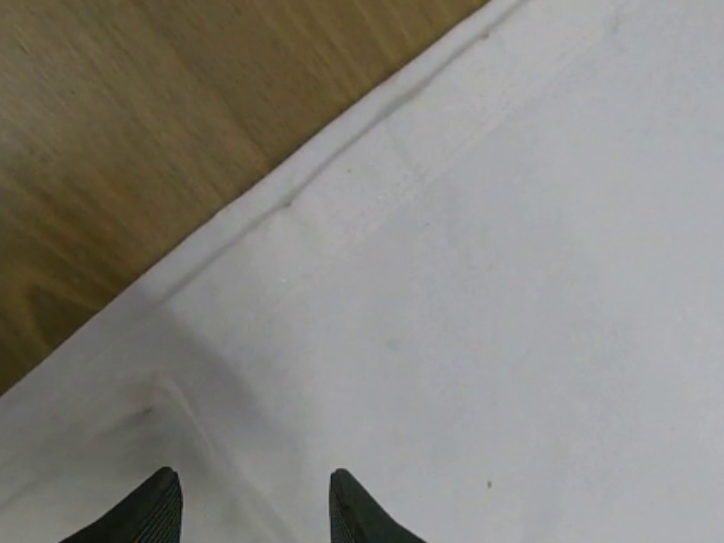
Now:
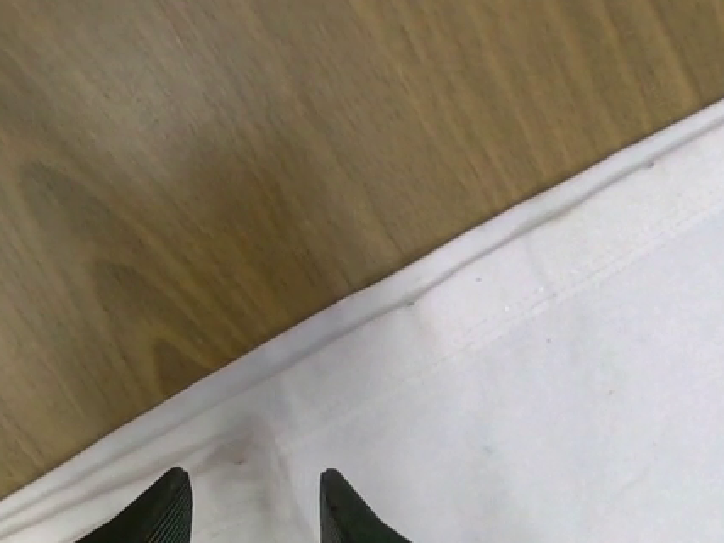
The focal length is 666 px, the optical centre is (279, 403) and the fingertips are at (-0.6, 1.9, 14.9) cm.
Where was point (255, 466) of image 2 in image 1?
[162, 406]
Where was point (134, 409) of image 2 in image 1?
[20, 368]
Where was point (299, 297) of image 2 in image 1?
[173, 218]
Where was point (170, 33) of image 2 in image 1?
out of view
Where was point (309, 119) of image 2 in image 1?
[147, 23]
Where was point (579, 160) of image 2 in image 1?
[420, 39]
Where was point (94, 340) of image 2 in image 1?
out of view
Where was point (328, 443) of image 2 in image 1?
[232, 368]
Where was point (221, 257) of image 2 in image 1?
[82, 185]
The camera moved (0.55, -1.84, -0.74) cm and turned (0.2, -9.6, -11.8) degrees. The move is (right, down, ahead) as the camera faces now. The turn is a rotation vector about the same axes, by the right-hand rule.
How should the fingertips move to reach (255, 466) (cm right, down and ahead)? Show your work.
Match in image 1: (162, 406)
Lens distortion: small
Corrected for the turn = (162, 406) rotated by (-0.2, 9.6, 11.8) degrees = (276, 396)
Shift in y = 396 − 466 = -70 px
Pixels from centre = 396 − 403 = -7 px
Depth = (focal length × move down − pixels from centre × move ahead) / shift = (666 × (-1.84) − (-7) × (-0.74)) / (-70) = (-1225.44 − 5.18) / (-70) = -1230.62 / (-70) = 17.6 cm
Right of the camera = (x − centre x) × depth / focal length = (255 − 279) × 17.6 / 666 = -0.6 cm
Down from the camera = (y − centre y) × depth / focal length = (466 − 403) × 17.6 / 666 = 1.7 cm
Offset = (right, down, depth) − fingertips = (-0.6, 1.7, 17.6) − (-0.6, 1.9, 14.9) = (0.0, -0.2, 2.7) cm
Would the fingertips close on that exact spot? no
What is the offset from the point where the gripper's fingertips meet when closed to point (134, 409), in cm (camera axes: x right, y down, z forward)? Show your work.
Match in image 1: (20, 368)
Lens distortion: small
Corrected for the turn = (20, 368) rotated by (-0.2, 9.6, 11.8) degrees = (153, 333)
Shift in y = 333 − 409 = -76 px
Pixels from centre = 333 − 403 = -70 px
Depth = (focal length × move down − pixels from centre × move ahead) / shift = (666 × (-1.84) − (-70) × (-0.74)) / (-76) = (-1225.44 − 51.8) / (-76) = -1277.24 / (-76) = 16.8 cm
Right of the camera = (x − centre x) × depth / focal length = (134 − 279) × 16.8 / 666 = -3.7 cm
Down from the camera = (y − centre y) × depth / focal length = (409 − 403) × 16.8 / 666 = 0.2 cm
Offset = (right, down, depth) − fingertips = (-3.7, 0.2, 16.8) − (-0.6, 1.9, 14.9) = (-3.1, -1.7, 1.9) cm
Would the fingertips close on that exact spot? no
